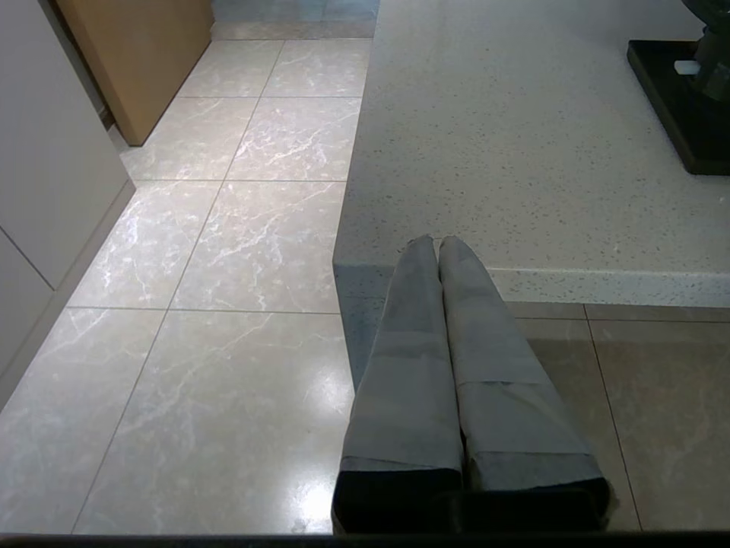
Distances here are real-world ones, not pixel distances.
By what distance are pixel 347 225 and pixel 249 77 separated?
2.265 m

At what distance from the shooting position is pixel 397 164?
1.515 feet

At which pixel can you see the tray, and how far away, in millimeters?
(674, 114), 468 millimeters

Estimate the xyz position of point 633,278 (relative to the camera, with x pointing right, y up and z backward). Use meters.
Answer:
(0.203, -0.004, -0.362)

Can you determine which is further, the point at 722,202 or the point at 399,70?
the point at 399,70

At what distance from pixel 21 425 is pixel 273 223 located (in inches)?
34.50

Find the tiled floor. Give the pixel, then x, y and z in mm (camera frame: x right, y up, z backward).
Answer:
(211, 227), at (-517, 152, -1688)

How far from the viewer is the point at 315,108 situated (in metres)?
2.180

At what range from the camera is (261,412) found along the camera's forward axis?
1.216 meters

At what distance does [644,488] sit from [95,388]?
1335 mm

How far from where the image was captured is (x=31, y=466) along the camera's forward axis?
1167 millimetres

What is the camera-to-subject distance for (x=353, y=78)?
233.5 cm

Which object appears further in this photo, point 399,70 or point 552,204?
point 399,70

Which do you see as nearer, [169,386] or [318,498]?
[318,498]

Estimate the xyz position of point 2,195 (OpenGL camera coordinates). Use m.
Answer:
(-0.886, 0.190, -1.252)

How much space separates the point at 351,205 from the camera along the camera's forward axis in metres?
0.423

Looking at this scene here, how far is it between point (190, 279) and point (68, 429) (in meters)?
0.507

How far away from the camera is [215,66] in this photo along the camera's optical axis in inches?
98.33

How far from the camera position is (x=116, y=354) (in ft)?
4.436
